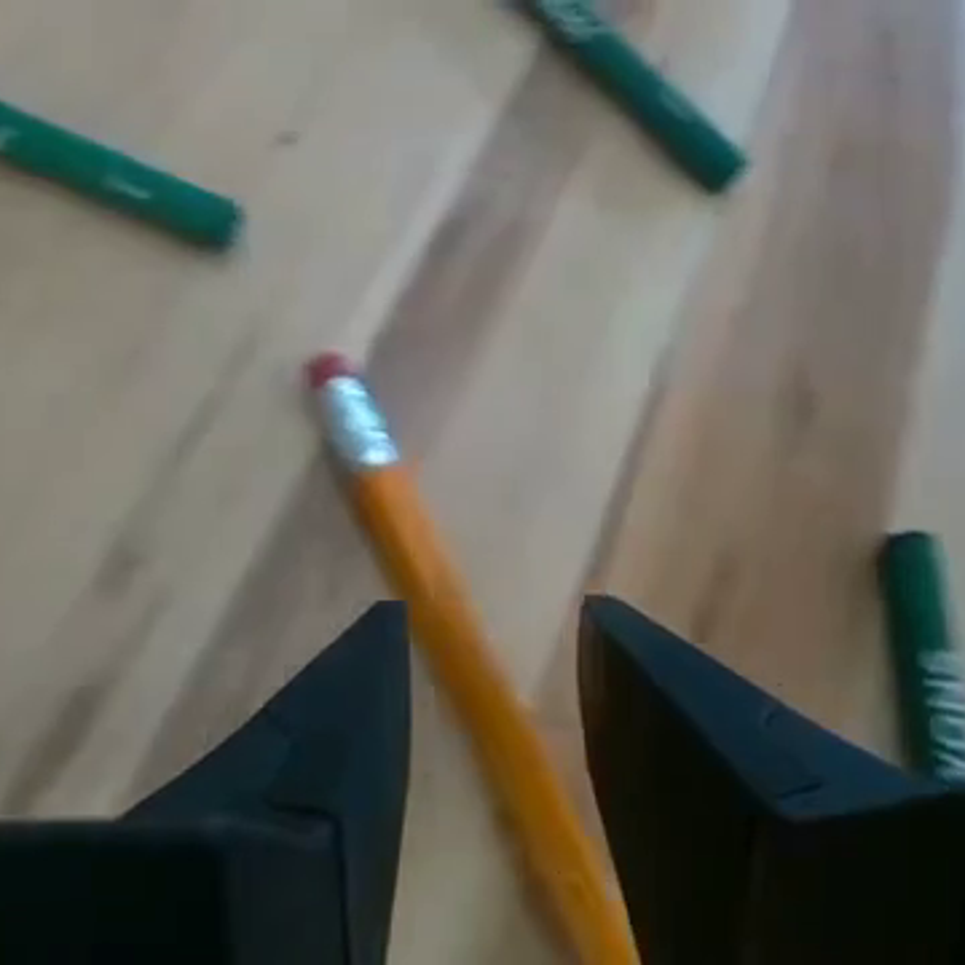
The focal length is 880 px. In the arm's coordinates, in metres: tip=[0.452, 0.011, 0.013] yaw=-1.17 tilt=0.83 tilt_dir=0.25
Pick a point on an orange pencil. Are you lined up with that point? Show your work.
Orange pencil: pixel (561, 856)
Where the gripper would land if lowered vertically: (470, 660)
Gap right in the image ≈ 0.012 m
Gap up in the image ≈ -0.025 m
Image right, in the arm's axes = (cos(yaw), sin(yaw)) = (cos(-1.17), sin(-1.17)) = (0.390, -0.921)
Image up, in the arm's axes = (-sin(yaw), cos(yaw)) = (0.921, 0.390)
Move = gap right × image right + gap up × image up = 0.012 × (0.390, -0.921) + (-0.025) × (0.921, 0.390) = (-0.018, -0.021) m
Target = tip + move = (0.452, 0.011) + (-0.018, -0.021) = (0.434, -0.010) m
Distance to move = √((-0.018)² + (-0.021)²) = 0.028 m
Lined up (within 0.02 m)? 0.028 ≥ 0.02, so no
